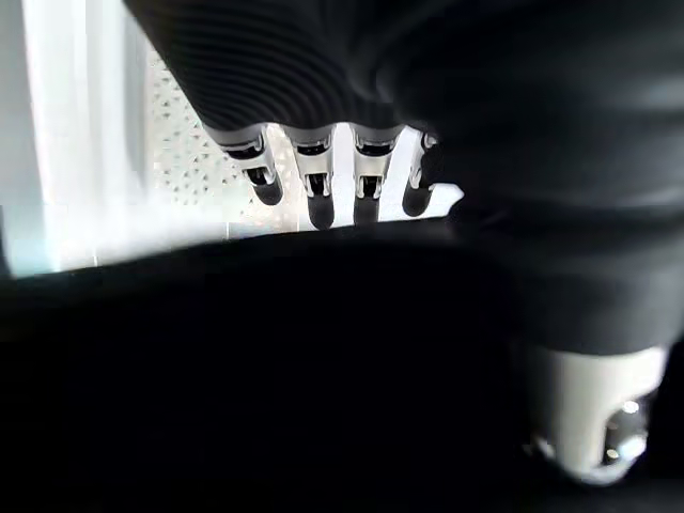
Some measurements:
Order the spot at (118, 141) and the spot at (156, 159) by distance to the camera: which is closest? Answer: spot at (118, 141)
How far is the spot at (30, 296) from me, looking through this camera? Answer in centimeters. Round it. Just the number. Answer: 14
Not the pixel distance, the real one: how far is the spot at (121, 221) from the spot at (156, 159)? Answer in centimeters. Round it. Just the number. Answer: 7
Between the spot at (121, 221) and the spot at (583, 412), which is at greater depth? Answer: spot at (121, 221)
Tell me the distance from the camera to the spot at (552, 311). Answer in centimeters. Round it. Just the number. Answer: 7
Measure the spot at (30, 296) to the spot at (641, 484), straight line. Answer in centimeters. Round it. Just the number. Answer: 22
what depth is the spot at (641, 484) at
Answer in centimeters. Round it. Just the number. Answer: 9
